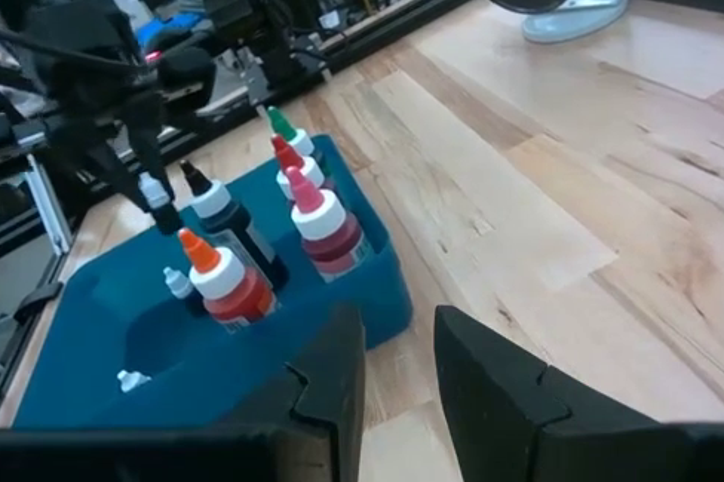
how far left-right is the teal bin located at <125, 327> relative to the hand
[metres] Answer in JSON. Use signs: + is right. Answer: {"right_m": -0.209}
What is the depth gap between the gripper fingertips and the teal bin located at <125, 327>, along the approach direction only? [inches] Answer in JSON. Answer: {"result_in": 10.6}
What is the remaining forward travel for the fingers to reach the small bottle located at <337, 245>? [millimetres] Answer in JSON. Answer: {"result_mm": 143}
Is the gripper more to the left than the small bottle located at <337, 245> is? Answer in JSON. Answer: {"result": false}
